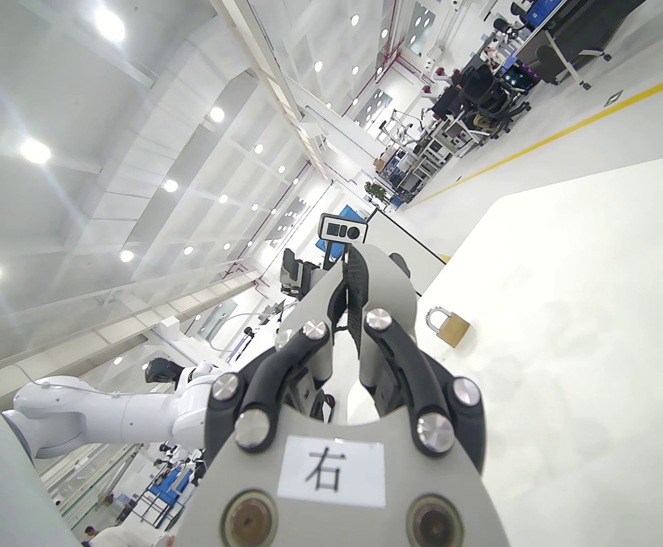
Measured from the camera, the white table at (570, 321) is 0.8ft away.
Of point (72, 184) and point (148, 244), the one farther from the camera is point (148, 244).
The scene depth at point (419, 260) is 7.7ft.
In camera coordinates, point (292, 198) has a depth of 22.5ft.
The depth of point (551, 94) exceeds that of point (556, 296) by 8.2ft.
The distance between the lens and point (437, 285) is 1.8ft.
Measured point to point, the white table at (570, 321) and point (437, 285) are 1.0ft apart.
